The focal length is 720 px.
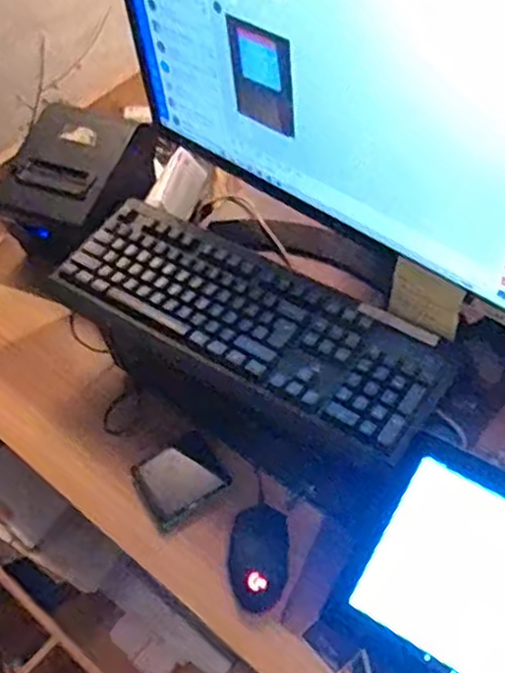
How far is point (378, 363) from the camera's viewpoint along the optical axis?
688 millimetres

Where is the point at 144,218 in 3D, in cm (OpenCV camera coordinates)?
(-12.2, -13.4, 83.5)

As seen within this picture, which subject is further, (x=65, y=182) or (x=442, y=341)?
(x=65, y=182)

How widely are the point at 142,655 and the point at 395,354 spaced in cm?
46.2

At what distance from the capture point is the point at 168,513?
2.510 feet

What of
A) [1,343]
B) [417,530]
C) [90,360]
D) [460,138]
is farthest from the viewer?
[1,343]

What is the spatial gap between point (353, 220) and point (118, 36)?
53.7 centimetres

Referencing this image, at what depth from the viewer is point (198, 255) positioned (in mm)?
794

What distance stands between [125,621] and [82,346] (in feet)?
1.08

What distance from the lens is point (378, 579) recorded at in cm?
53.7

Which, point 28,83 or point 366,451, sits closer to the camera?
point 366,451

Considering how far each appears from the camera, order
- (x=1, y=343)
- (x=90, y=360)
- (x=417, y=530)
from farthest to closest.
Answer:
(x=1, y=343) → (x=90, y=360) → (x=417, y=530)

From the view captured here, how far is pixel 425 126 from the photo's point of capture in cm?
64.6

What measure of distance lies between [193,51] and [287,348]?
0.975 feet

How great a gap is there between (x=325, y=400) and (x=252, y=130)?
28.1cm

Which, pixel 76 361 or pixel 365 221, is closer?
pixel 365 221

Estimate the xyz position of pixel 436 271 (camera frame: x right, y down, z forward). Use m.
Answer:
(0.170, -0.060, 0.661)

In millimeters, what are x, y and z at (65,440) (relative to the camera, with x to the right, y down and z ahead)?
(-230, 128, 889)

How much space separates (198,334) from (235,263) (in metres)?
0.10

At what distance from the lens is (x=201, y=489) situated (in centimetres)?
76.9

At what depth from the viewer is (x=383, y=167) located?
2.194ft

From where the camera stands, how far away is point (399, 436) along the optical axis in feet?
2.12

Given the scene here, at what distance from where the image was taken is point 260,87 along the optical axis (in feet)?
2.22
